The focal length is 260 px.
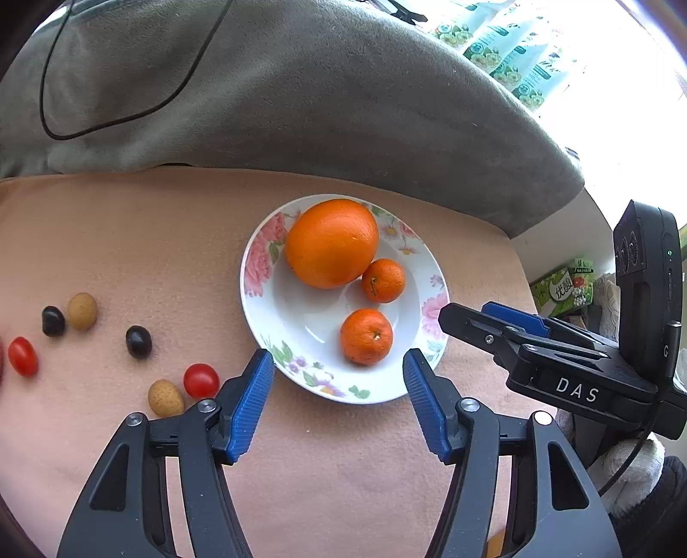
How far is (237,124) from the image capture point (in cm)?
16.8

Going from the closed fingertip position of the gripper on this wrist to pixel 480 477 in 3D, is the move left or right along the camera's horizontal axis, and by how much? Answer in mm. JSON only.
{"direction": "right", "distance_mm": 34}

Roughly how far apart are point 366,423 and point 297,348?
0.269ft

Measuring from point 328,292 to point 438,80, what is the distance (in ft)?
0.669

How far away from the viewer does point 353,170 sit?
257mm

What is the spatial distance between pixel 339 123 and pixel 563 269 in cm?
73.5

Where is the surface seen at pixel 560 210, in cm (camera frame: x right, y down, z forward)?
(40.0, -13.4, 33.7)

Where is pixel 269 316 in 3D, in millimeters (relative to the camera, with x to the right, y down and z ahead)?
(-47, 22, 177)

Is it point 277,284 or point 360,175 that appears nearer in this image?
point 277,284

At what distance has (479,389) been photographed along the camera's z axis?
0.237 metres

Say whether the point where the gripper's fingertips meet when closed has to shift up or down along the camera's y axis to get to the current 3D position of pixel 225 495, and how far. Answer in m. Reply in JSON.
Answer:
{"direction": "down", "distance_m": 0.017}

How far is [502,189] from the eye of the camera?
0.288 meters

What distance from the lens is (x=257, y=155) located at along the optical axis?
0.692 ft

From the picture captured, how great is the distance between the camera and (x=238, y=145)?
190mm

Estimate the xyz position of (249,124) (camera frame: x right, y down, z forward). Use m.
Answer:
(-0.069, -0.126, 0.171)

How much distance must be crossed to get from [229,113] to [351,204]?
121 millimetres

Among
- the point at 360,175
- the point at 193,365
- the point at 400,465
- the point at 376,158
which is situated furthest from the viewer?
the point at 360,175

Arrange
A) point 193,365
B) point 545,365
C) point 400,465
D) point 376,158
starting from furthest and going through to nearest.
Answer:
point 376,158 > point 400,465 > point 193,365 > point 545,365

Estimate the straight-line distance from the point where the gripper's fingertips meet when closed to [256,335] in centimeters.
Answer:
5.8

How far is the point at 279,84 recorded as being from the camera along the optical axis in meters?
0.145

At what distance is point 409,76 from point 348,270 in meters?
0.164

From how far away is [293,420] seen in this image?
17.0cm

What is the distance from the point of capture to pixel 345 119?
0.187 metres

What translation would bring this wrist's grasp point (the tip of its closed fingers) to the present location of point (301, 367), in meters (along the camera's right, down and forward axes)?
(-0.024, 0.019, 0.036)

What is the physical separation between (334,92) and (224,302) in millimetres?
181

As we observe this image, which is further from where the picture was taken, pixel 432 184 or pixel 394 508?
pixel 432 184

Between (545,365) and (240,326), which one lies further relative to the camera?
(240,326)
